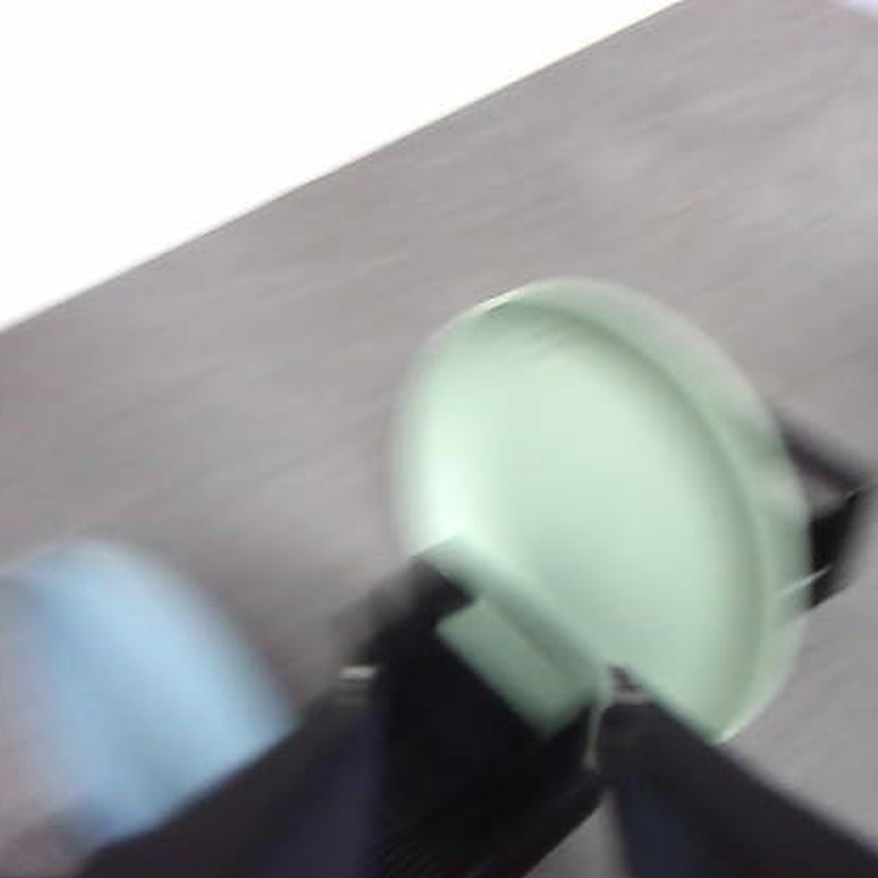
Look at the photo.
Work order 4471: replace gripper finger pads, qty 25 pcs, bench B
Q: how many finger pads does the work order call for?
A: It calls for 25 pcs.
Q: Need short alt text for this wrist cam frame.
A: Motion-blurred view of black gripper jaws at a round piece of tableware over a grey surface.
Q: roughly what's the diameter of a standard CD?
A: About 12 cm
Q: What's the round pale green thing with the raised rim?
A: It's a plate.
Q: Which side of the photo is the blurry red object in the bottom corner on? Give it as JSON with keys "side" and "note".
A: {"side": "left", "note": "the object in that corner is light blue, not red"}
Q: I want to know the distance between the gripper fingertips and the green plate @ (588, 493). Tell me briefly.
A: It's 28.2cm.
